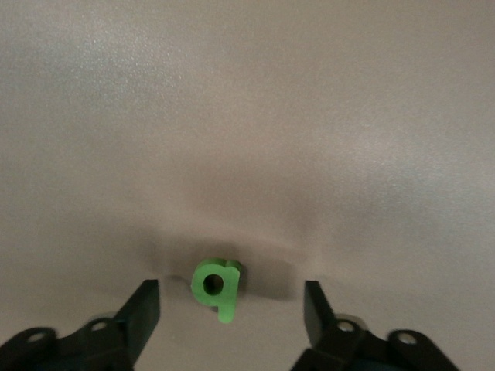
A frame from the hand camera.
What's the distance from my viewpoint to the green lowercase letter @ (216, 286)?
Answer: 16.1 cm
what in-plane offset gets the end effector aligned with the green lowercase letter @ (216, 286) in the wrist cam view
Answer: left 0.7 cm, up 1.0 cm
